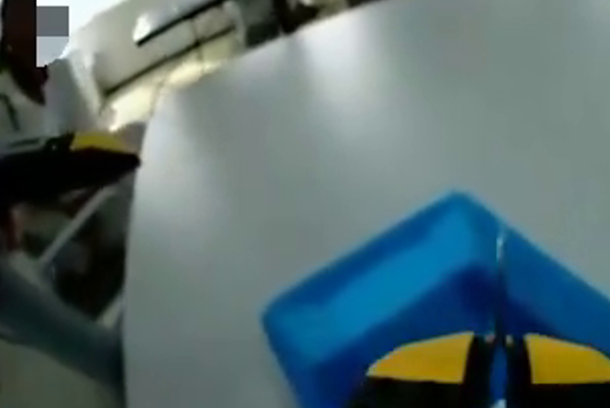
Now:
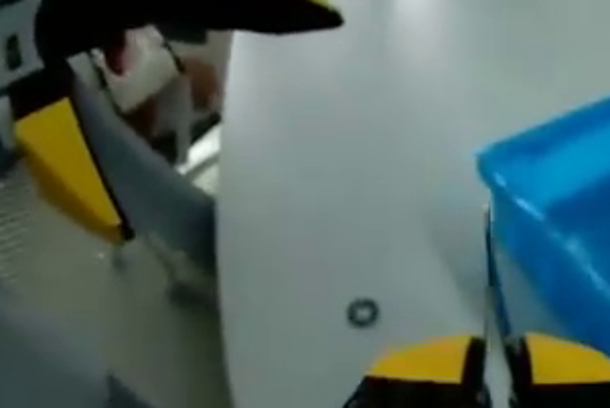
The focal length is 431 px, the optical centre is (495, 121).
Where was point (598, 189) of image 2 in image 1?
[421, 310]
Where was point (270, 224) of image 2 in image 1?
[160, 359]
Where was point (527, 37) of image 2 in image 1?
[387, 128]
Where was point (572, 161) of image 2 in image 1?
[374, 294]
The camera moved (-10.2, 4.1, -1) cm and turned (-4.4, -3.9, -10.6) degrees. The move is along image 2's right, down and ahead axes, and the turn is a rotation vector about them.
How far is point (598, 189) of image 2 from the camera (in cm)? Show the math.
Match in image 1: (421, 310)
Lens distortion: too large to triangulate
Depth by eye ≈ 24.1 cm
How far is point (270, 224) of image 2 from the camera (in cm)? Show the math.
Match in image 1: (160, 359)
Lens distortion: too large to triangulate
Depth by eye ≈ 22.4 cm
